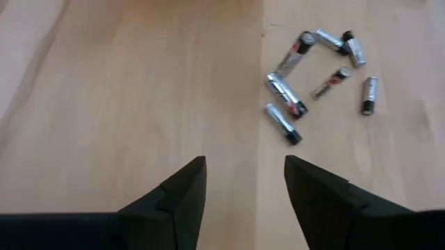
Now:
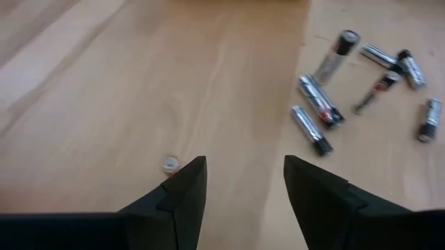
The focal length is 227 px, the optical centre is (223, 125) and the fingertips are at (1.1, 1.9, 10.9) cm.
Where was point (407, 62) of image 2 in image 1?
[350, 44]
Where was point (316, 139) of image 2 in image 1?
[289, 132]
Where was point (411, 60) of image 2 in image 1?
[354, 41]
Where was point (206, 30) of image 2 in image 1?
[167, 31]
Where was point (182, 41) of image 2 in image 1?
[145, 46]
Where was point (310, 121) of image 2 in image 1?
[281, 116]
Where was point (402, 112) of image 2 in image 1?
[349, 92]
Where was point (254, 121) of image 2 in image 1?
[233, 124]
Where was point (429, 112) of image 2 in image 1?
[369, 90]
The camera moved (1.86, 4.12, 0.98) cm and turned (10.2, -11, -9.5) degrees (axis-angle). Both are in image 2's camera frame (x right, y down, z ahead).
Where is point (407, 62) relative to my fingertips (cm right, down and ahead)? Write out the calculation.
Match in image 1: (350, 44)
Lens distortion: small
Without the rotation = (350, 44) rotated by (-10.2, 11, 9.5) degrees = (418, 107)
Shift in y = 107 - 62 = 45 px
Pixels from centre = 107 - 125 = -18 px
Depth = (focal length * move down - pixels from centre * move ahead) / shift = (227 * 4.12 - (-18) * 0.98) / 45 = (935.24 - (-17.64)) / 45 = 952.88 / 45 = 21.2 cm
Right of the camera ~ 17.4 cm
Down from the camera ~ -6.0 cm
From the fingertips = (right, down, depth) - fingertips = (17.4, -6.0, 21.2) - (1.1, 1.9, 10.9) = (16.3, -7.9, 10.3) cm
Between the fingers? no
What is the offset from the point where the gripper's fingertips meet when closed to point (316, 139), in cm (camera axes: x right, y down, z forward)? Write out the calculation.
Match in image 1: (289, 132)
Lens distortion: small
Without the rotation = (289, 132) rotated by (-10.2, 11, 9.5) degrees = (336, 191)
Shift in y = 191 - 139 = 52 px
Pixels from centre = 191 - 125 = 66 px
Depth = (focal length * move down - pixels from centre * move ahead) / shift = (227 * 4.12 - 66 * 0.98) / 52 = (935.24 - 64.68) / 52 = 870.56 / 52 = 16.7 cm
Right of the camera = (x - centre x) * depth / focal length = (316 - 223) * 16.7 / 227 = 6.8 cm
Down from the camera = (y - centre y) * depth / focal length = (139 - 125) * 16.7 / 227 = 1.0 cm
From the fingertips = (right, down, depth) - fingertips = (6.8, 1.0, 16.7) - (1.1, 1.9, 10.9) = (5.7, -0.9, 5.8) cm
Between the fingers? no
